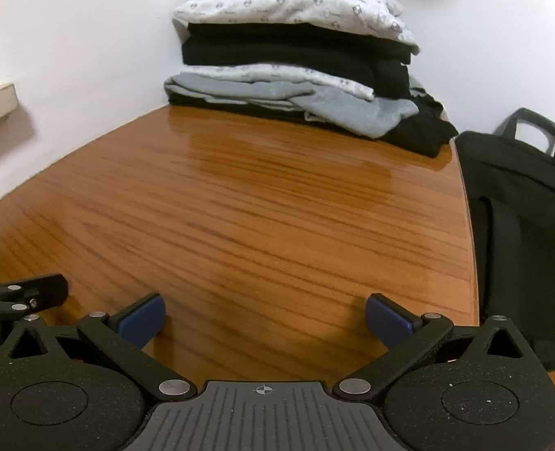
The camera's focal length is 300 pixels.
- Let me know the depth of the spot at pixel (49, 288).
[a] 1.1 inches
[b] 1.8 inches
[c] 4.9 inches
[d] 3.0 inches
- [c]
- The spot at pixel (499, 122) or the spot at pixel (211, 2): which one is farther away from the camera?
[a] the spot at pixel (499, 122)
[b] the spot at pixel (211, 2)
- [a]
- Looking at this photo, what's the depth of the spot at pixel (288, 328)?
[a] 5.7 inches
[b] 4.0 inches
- [a]
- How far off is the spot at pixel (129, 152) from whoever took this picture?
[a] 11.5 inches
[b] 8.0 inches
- [a]
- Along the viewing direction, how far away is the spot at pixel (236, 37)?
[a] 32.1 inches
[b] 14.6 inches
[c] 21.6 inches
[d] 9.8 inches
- [b]
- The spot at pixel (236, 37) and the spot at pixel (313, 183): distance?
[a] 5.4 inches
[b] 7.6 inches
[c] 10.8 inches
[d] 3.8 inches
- [c]
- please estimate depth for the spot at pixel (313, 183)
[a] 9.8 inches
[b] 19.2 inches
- [a]
